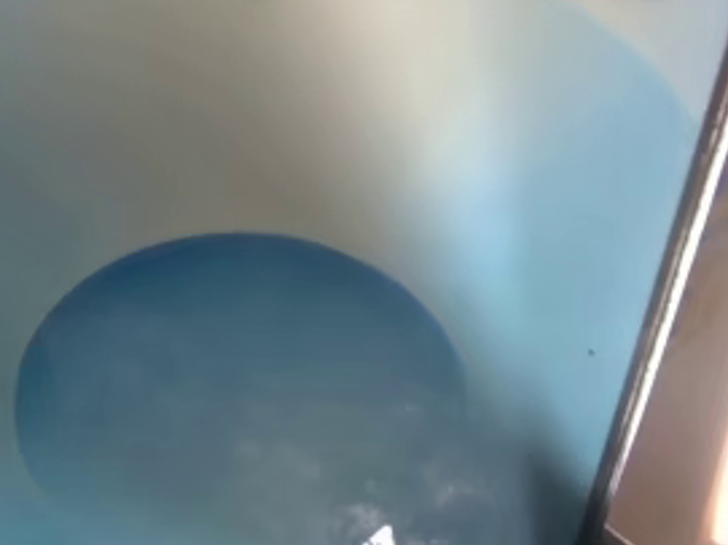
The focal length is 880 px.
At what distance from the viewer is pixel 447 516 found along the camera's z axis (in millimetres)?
84

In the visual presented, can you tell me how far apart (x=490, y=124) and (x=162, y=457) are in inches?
1.59

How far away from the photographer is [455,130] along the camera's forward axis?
6.6 centimetres

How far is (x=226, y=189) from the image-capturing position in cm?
6.6

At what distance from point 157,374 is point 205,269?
0.43 inches

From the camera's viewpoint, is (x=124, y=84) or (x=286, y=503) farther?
(x=286, y=503)

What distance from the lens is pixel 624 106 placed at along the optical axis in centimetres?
6.7

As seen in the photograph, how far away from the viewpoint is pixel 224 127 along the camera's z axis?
0.063m

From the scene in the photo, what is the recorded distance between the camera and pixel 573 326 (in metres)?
0.075

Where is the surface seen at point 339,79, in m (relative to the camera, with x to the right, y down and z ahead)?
(-0.002, -0.014, 0.063)

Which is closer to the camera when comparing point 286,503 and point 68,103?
point 68,103

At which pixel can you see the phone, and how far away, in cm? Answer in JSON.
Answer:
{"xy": [261, 307], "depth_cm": 7.1}

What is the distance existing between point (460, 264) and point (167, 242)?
0.076 feet

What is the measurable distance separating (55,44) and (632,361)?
0.053 metres

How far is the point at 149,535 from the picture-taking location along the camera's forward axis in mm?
81

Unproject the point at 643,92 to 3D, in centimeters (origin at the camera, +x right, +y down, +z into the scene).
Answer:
(2.0, -1.3, 6.6)

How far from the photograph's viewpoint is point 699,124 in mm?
68
